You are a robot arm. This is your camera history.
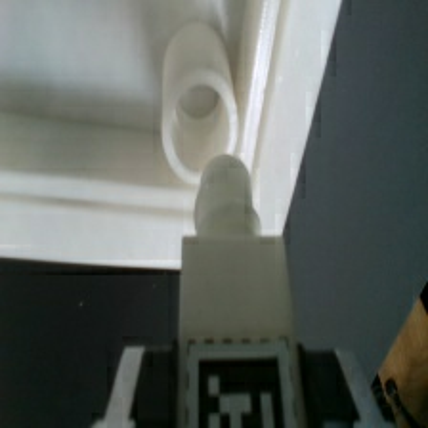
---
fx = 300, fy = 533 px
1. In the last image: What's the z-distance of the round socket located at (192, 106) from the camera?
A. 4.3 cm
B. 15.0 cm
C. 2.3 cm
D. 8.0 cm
B
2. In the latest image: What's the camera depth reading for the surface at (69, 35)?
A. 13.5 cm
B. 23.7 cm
A
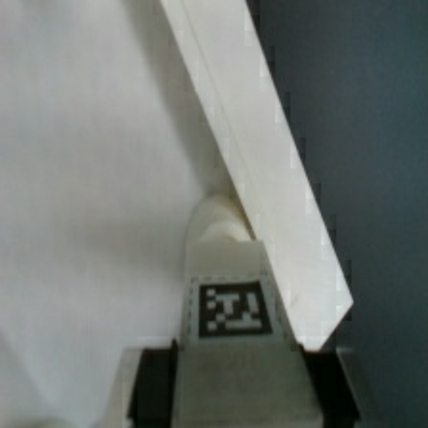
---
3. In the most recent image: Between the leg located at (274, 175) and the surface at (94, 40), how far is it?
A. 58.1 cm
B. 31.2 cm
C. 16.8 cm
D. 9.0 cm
D
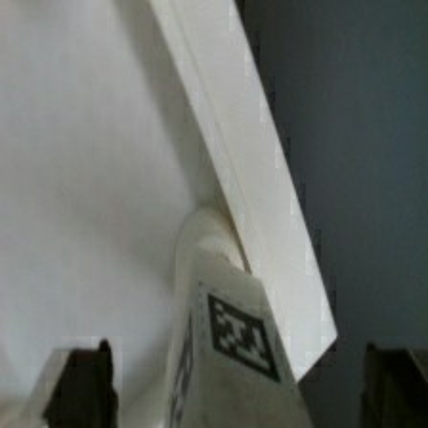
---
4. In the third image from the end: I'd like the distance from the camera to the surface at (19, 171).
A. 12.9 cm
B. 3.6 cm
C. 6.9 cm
A
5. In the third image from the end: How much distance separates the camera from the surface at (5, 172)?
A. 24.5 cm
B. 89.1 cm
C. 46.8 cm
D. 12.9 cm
D
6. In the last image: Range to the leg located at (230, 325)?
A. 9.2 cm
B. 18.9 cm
A
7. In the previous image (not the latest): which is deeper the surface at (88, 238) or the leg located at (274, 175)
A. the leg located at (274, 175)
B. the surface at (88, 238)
B
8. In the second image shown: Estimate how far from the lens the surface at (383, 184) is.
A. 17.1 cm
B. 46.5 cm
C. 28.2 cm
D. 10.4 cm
A
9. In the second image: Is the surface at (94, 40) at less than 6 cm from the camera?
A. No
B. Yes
A
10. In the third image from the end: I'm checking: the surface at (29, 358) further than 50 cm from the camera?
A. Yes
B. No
B
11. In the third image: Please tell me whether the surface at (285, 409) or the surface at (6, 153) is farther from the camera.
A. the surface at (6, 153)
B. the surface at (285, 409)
A
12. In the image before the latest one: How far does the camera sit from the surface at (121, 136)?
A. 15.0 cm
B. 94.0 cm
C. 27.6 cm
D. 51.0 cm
A
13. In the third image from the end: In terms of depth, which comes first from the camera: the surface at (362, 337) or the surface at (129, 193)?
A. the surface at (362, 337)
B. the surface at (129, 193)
B
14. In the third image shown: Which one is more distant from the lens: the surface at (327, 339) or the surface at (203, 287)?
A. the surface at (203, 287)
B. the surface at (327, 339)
B
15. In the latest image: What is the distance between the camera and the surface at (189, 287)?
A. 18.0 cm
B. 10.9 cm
B
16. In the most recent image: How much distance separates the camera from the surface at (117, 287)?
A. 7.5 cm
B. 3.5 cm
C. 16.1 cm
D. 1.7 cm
C
